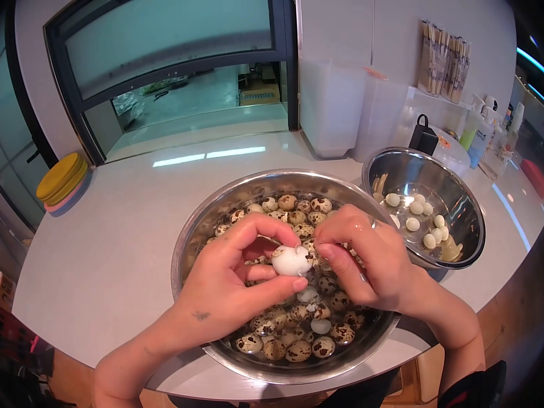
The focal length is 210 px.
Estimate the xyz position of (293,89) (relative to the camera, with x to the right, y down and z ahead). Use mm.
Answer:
(63, -308, 498)

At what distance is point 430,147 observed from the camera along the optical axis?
37.5 cm

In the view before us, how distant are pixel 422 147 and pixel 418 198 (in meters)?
0.123

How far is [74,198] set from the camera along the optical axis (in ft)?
1.381

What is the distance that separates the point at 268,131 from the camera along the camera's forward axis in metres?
0.601

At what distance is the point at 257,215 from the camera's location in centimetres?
14.0

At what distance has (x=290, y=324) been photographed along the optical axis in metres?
0.225

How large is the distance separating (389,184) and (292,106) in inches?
13.47

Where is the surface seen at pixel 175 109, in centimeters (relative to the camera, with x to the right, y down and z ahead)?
(-48.0, -48.0, 89.6)

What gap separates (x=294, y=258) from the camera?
14.1 centimetres

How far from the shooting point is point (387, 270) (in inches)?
4.58

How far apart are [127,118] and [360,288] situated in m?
1.081

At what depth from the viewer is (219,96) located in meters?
0.955

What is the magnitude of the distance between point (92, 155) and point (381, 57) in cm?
98.4

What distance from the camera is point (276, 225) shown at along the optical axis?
0.463 feet

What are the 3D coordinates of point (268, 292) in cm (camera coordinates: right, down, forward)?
(-0.2, 6.0, 13.2)

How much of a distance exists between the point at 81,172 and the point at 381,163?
79.9 centimetres
